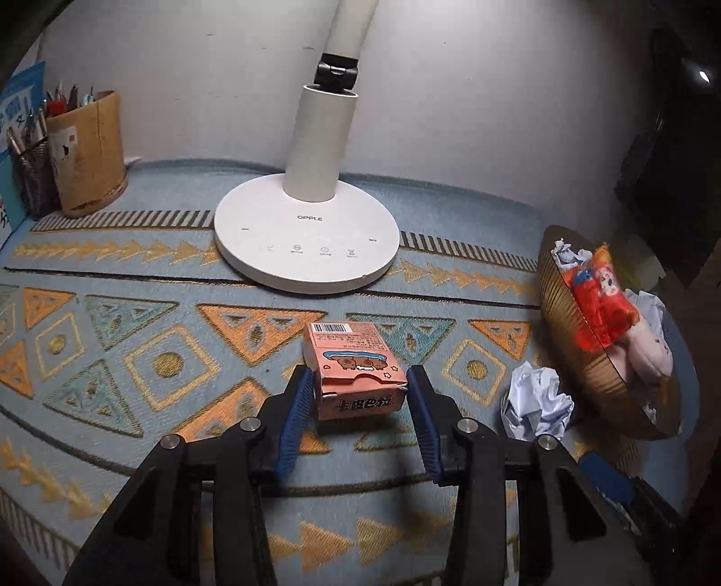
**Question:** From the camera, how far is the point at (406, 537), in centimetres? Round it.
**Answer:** 10 cm.

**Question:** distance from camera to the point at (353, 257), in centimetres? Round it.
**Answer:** 20 cm.

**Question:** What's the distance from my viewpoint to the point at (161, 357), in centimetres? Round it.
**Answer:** 13 cm.

